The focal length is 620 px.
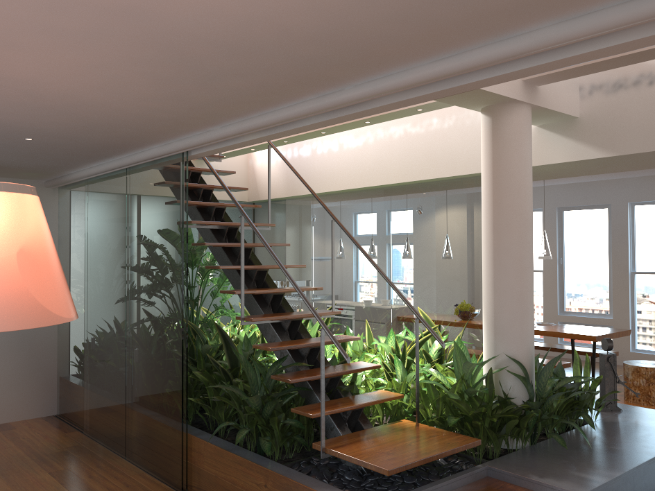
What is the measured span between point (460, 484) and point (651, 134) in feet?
8.48

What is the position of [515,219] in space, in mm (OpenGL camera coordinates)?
(1216, 168, -3991)

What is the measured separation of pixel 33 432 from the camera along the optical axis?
18.1ft

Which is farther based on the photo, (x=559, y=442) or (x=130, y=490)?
(x=130, y=490)

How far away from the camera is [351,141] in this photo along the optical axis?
627cm

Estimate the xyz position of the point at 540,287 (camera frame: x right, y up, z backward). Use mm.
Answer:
(3417, -674, -9947)

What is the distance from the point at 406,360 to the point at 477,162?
5.77 feet

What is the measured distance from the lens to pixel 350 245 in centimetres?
648

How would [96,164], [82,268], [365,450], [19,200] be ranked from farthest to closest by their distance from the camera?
[82,268], [96,164], [365,450], [19,200]

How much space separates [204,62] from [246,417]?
229 centimetres

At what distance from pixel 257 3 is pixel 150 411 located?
3415 mm

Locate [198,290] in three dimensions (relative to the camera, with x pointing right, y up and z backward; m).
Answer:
(-1.54, -0.54, -7.32)

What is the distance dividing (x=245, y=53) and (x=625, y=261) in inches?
317

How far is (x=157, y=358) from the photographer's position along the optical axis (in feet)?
14.4

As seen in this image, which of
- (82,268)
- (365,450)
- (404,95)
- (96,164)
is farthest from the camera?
(82,268)

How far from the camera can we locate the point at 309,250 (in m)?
6.99

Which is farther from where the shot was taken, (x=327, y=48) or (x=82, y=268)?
(x=82, y=268)

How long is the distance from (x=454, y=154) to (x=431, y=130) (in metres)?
0.35

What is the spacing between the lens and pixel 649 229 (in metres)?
8.73

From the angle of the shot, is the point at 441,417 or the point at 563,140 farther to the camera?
the point at 563,140

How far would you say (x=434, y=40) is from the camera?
219 centimetres

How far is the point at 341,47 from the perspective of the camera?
225cm

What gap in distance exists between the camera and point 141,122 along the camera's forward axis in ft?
11.4
